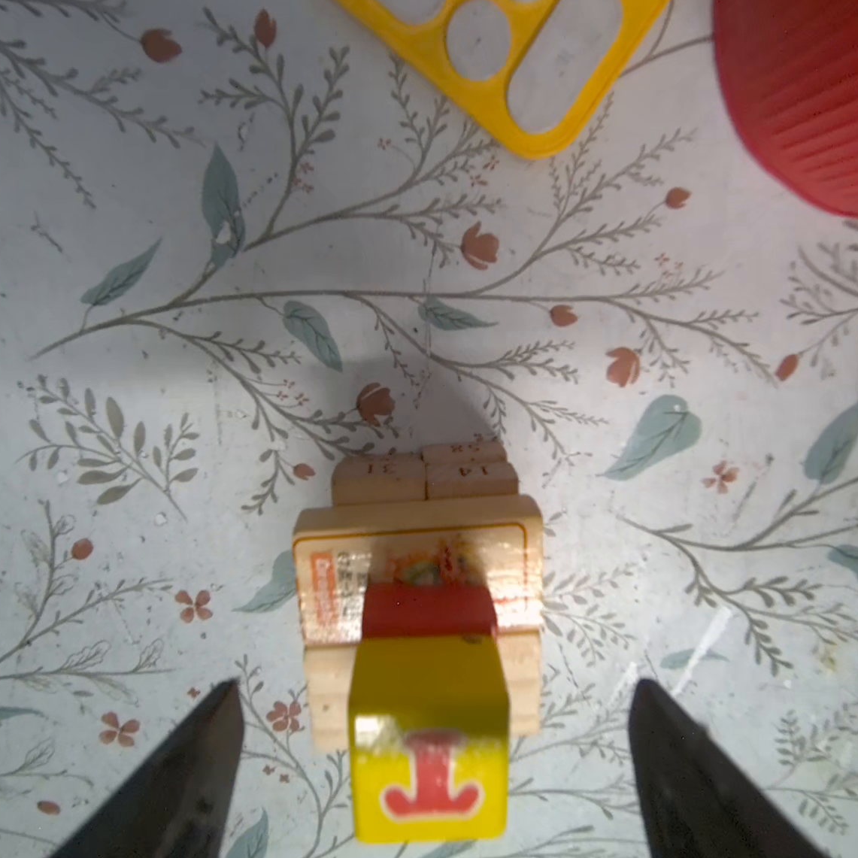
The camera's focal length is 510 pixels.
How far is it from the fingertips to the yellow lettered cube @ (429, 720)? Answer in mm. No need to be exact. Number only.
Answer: 3
